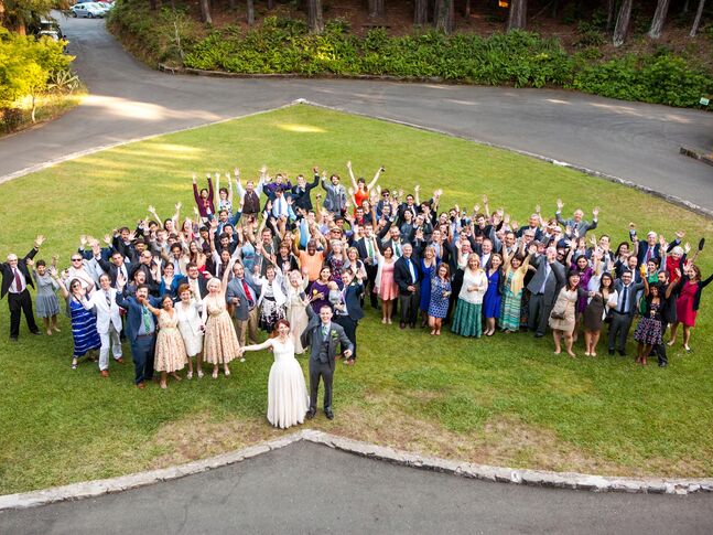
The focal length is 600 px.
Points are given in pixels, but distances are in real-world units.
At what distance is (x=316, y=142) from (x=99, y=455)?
16.4 m

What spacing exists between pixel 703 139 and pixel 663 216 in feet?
27.1

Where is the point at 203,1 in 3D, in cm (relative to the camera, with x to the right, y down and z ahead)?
(-945, -1638, 3699)

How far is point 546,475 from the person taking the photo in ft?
25.5

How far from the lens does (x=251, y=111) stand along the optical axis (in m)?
26.5

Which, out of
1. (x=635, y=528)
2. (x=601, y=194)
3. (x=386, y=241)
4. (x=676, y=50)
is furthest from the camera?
(x=676, y=50)

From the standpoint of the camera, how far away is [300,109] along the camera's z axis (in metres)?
26.8

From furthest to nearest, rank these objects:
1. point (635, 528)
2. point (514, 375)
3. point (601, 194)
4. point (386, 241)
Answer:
point (601, 194), point (386, 241), point (514, 375), point (635, 528)

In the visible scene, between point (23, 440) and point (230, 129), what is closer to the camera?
point (23, 440)

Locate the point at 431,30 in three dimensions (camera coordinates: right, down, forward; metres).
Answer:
(4.28, -13.56, 34.54)

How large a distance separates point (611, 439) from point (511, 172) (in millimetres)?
12822

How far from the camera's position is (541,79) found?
1204 inches

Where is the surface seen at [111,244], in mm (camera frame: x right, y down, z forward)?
(-4934, -467, 12069)

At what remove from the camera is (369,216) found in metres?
13.8

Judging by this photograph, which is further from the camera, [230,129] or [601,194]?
[230,129]

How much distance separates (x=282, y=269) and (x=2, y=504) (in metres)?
5.49

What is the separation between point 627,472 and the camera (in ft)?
26.1

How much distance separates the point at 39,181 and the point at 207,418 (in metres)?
13.7

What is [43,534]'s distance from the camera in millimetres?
6881

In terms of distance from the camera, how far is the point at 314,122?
2502cm

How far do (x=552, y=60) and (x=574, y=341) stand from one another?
24179mm

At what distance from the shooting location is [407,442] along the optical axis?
27.5 ft

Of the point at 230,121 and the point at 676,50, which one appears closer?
the point at 230,121
